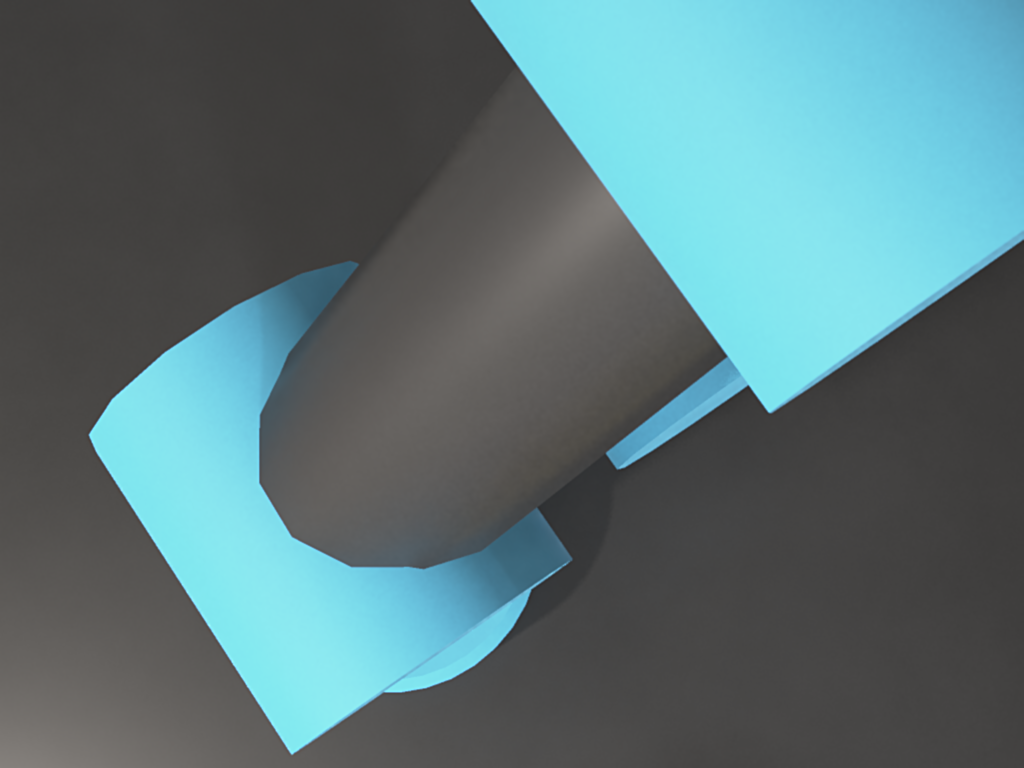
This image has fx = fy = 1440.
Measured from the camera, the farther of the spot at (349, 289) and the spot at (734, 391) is the spot at (734, 391).
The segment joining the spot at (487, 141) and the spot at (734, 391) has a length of 19.4 centimetres.
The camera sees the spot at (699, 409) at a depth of 36.5 centimetres.
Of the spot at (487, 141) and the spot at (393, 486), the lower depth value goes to the spot at (487, 141).
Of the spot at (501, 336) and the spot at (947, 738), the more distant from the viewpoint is the spot at (947, 738).
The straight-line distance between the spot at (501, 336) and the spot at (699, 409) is 14.9 centimetres.
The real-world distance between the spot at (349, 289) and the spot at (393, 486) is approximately 3.7 centimetres.
